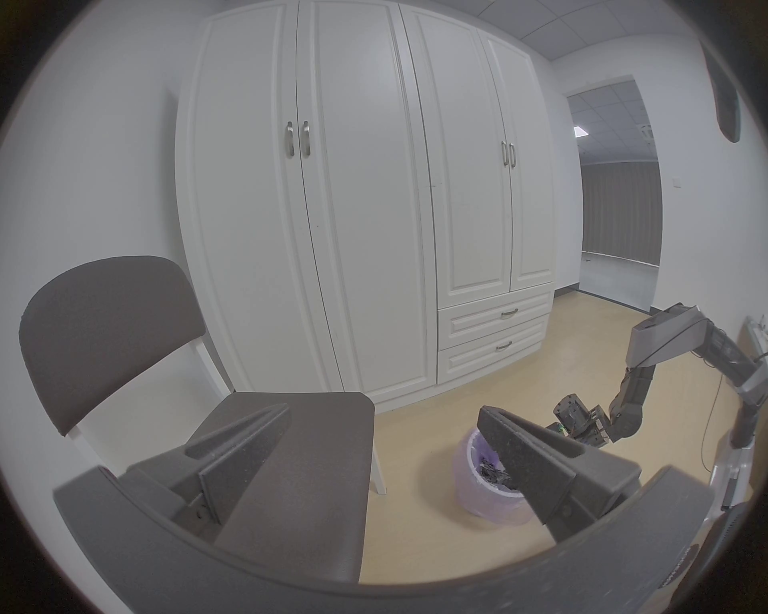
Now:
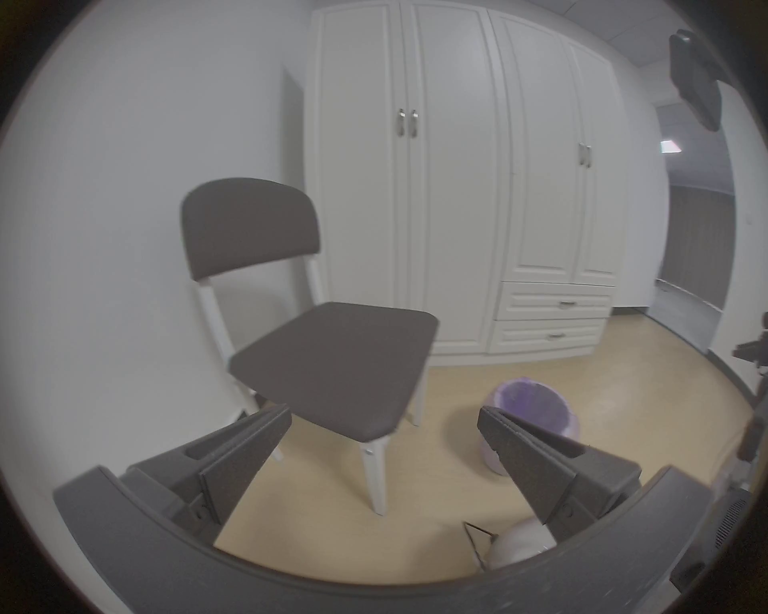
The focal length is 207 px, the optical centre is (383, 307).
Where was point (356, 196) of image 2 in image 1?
[245, 243]
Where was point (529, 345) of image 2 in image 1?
[478, 363]
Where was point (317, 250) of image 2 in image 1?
[203, 331]
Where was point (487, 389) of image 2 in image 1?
[448, 425]
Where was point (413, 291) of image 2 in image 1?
[339, 345]
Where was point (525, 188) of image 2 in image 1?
[449, 201]
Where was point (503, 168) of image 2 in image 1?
[421, 182]
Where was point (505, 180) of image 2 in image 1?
[425, 196]
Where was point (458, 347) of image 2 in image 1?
[405, 388]
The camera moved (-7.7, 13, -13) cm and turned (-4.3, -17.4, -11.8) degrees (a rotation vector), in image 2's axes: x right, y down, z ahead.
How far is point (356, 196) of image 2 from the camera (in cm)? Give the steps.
In image 1: (245, 243)
Lens distortion: too large to triangulate
Depth by eye ≈ 71.3 cm
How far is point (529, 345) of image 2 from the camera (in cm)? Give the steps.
In image 1: (478, 363)
Lens distortion: too large to triangulate
Depth by eye ≈ 92.6 cm
